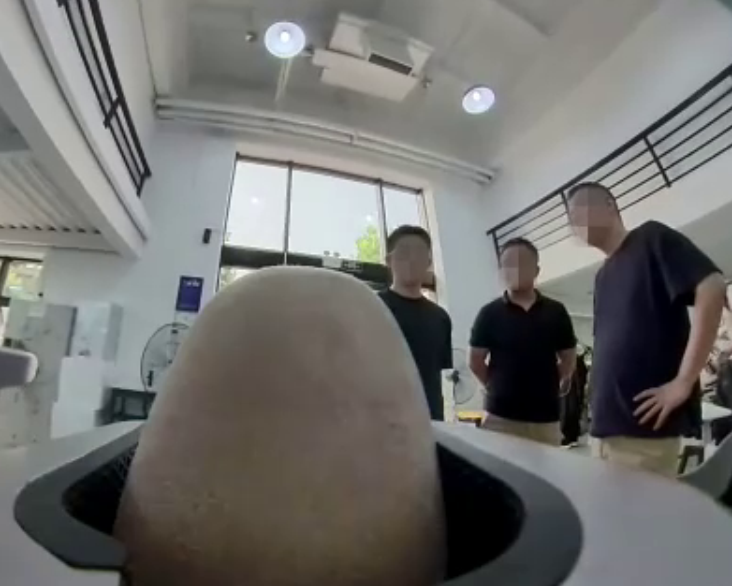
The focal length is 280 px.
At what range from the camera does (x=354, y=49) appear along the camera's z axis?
10.305ft

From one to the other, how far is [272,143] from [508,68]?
435.1 centimetres

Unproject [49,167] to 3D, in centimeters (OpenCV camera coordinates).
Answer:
(-219.7, -92.7, 110.7)

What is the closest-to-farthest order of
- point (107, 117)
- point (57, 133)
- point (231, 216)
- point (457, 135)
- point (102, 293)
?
point (57, 133) → point (107, 117) → point (102, 293) → point (231, 216) → point (457, 135)

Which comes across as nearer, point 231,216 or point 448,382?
point 231,216

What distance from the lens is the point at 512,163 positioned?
5.01 metres

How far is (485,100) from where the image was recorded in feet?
12.79

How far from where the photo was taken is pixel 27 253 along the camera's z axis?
6.118 ft

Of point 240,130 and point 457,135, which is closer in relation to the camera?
point 240,130

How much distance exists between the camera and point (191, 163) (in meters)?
3.24

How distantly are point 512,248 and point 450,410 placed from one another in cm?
329.6

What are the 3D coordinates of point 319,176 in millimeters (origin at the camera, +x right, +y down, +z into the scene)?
(-717, -1928, 4434)

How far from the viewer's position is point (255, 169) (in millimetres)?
3935

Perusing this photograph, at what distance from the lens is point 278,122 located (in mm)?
3721

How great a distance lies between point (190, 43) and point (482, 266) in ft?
19.72

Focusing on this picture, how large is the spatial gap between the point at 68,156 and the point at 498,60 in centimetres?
608.6

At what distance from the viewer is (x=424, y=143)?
5067 millimetres

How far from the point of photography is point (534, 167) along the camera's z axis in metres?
4.57

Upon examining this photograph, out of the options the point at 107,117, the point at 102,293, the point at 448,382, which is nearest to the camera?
the point at 107,117

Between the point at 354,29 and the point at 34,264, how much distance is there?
5.07 m

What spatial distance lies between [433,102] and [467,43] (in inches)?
46.90

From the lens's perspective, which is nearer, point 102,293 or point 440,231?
point 102,293

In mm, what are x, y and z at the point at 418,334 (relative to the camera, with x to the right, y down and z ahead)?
(212, 164, 1158)
